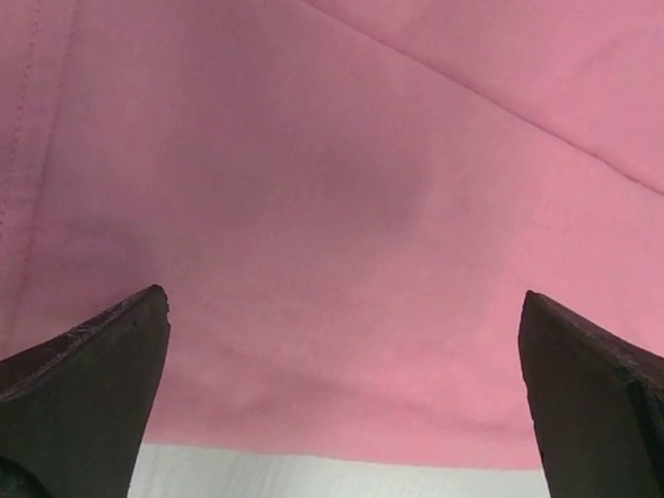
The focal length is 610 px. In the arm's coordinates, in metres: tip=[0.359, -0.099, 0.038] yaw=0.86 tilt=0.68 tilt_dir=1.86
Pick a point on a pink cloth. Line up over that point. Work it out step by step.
Pink cloth: pixel (354, 108)
Where the gripper would land: (302, 266)
Offset right in the picture ≈ 0.014 m
Offset up in the picture ≈ 0.044 m
Picture right, in the arm's axes = (cos(yaw), sin(yaw)) = (cos(0.86), sin(0.86)) = (0.652, 0.758)
Picture up, in the arm's axes = (-sin(yaw), cos(yaw)) = (-0.758, 0.652)
Move = offset right × picture right + offset up × picture up = 0.014 × (0.652, 0.758) + 0.044 × (-0.758, 0.652) = (-0.024, 0.039) m
Goal = tip + move = (0.359, -0.099) + (-0.024, 0.039) = (0.335, -0.060) m
Distance to move = √((-0.024)² + 0.039²) = 0.046 m
Lined up before moving (within 0.02 m)? 0.046 ≥ 0.02, so no
